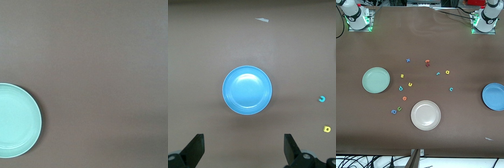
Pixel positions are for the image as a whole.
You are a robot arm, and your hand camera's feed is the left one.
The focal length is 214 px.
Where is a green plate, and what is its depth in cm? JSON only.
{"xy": [3, 119], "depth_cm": 57.0}
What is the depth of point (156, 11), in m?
0.529
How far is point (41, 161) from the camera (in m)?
0.587
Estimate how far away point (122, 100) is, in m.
0.560
